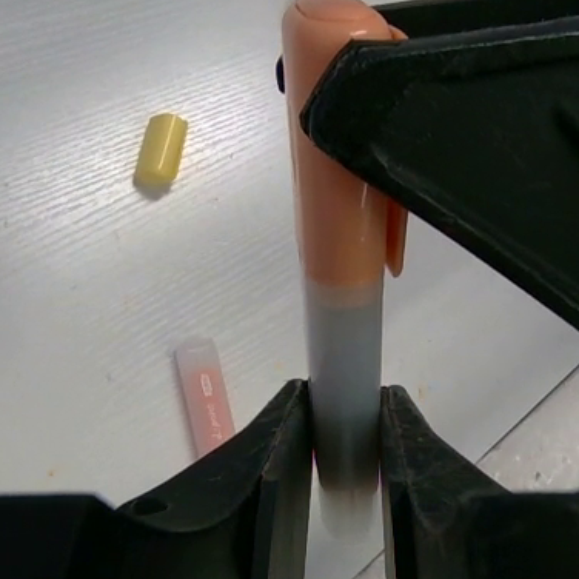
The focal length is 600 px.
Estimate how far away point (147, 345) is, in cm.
34.3
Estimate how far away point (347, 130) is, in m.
0.082
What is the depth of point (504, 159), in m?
0.085
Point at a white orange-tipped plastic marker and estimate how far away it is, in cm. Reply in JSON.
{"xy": [347, 225], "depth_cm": 10.3}
